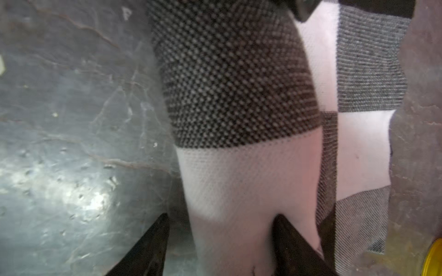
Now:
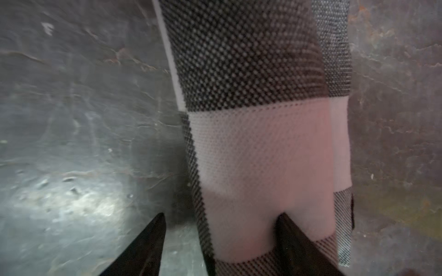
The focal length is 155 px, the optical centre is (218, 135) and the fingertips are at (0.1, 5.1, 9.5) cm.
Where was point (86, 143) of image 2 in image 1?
[134, 133]
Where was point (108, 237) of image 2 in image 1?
[133, 234]
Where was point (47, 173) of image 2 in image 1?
[90, 156]
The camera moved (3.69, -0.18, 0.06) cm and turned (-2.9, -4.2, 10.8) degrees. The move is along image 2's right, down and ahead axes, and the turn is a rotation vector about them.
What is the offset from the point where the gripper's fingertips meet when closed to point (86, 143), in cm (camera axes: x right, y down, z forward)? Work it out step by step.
Same point in image 1: (134, 133)
Lens distortion: small
Without the rotation = (134, 133) rotated by (2.9, 4.2, -10.8) degrees = (148, 140)
Shift in x = 148 - 86 = 62 px
Pixels from centre = 148 - 218 = -70 px
Depth = (focal length × move right - pixels from centre × move ahead) / shift = (155 × 3.69 - (-70) × 0.06) / 62 = (571.95 - (-4.2)) / 62 = 576.15 / 62 = 9.3 cm
Right of the camera = (x - centre x) × depth / focal length = (86 - 218) × 9.3 / 155 = -7.9 cm
Down from the camera = (y - centre y) × depth / focal length = (143 - 135) × 9.3 / 155 = 0.5 cm
From the fingertips = (right, down, depth) - fingertips = (-7.9, 0.5, 9.3) - (0.1, 5.1, 9.5) = (-8.0, -4.6, -0.2) cm
Would closing now pinch that exact spot? no
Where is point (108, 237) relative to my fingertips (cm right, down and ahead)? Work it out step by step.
Same point in image 1: (133, 234)
Lens distortion: small
Without the rotation = (133, 234) rotated by (2.9, 4.2, -10.8) degrees = (167, 233)
Shift in x = 167 - 108 = 59 px
Pixels from centre = 167 - 218 = -51 px
Depth = (focal length × move right - pixels from centre × move ahead) / shift = (155 × 3.69 - (-51) × 0.06) / 59 = (571.95 - (-3.06)) / 59 = 575.01 / 59 = 9.7 cm
Right of the camera ≈ -6.9 cm
Down from the camera ≈ 6.0 cm
From the fingertips = (right, down, depth) - fingertips = (-6.9, 6.0, 9.7) - (0.1, 5.1, 9.5) = (-7.0, 0.9, 0.2) cm
Would closing now pinch that exact spot? no
